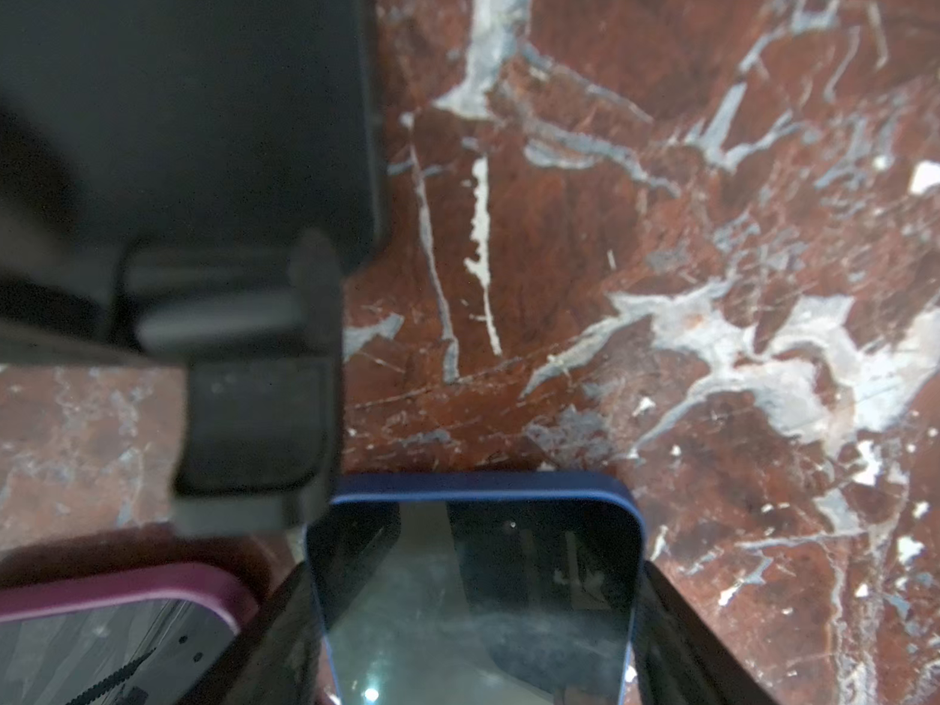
Copying the photo's arrangement of the maroon-cased phone near 82,626 and the blue-cased phone near 481,544 onto a shelf, which side would the maroon-cased phone near 82,626 occupy, left or right? Left
If a bug swapped left and right in a detector, which object would it wrongly call the left one, the maroon-cased phone near 82,626 or the blue-cased phone near 481,544? The blue-cased phone
